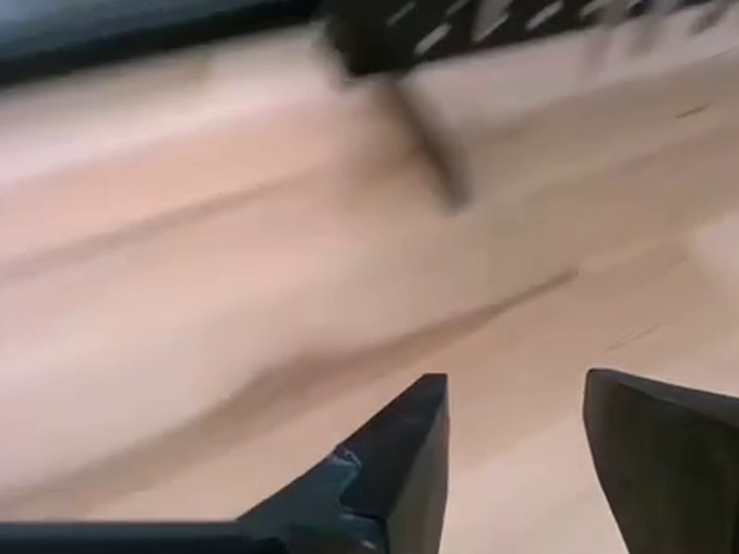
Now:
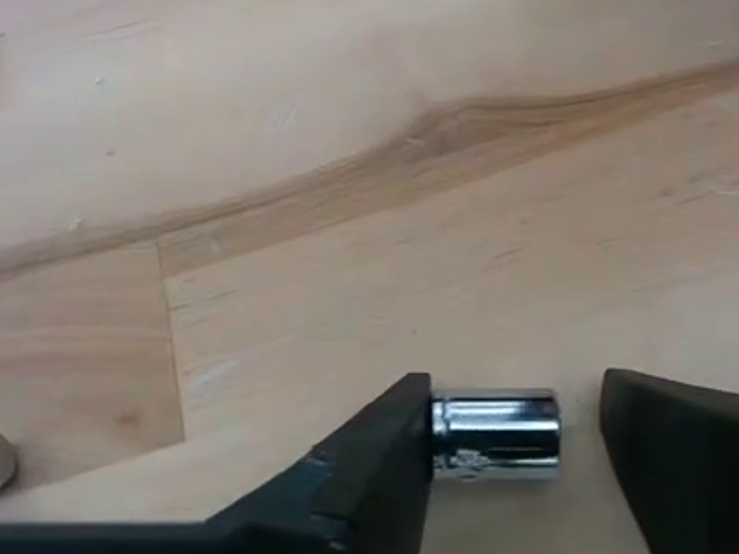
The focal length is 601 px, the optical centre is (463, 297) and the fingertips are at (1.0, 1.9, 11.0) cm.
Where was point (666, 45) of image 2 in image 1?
[425, 302]
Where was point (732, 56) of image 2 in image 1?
[468, 312]
